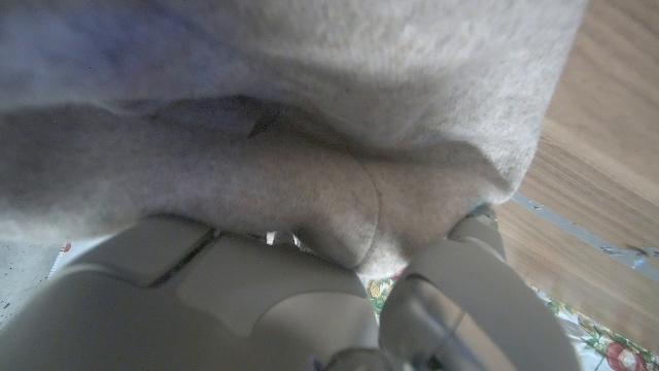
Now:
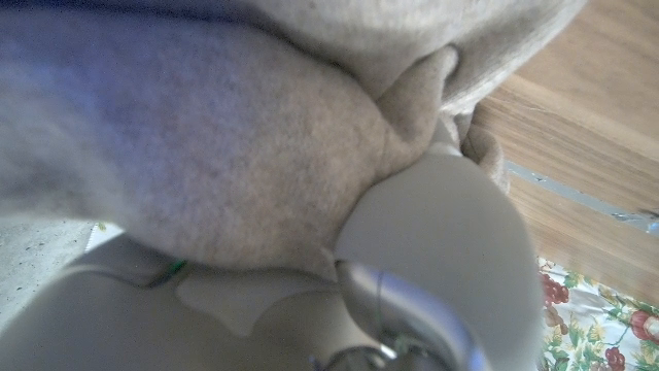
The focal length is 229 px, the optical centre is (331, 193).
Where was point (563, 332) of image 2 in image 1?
hidden
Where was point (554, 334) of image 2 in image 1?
hidden
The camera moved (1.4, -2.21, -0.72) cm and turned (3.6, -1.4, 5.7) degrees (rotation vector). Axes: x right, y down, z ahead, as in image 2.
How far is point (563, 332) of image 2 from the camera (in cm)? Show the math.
Match in image 1: hidden, so can't triangulate
Depth: about 46.4 cm
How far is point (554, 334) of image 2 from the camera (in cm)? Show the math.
Match in image 1: hidden, so can't triangulate
Depth: about 46.0 cm
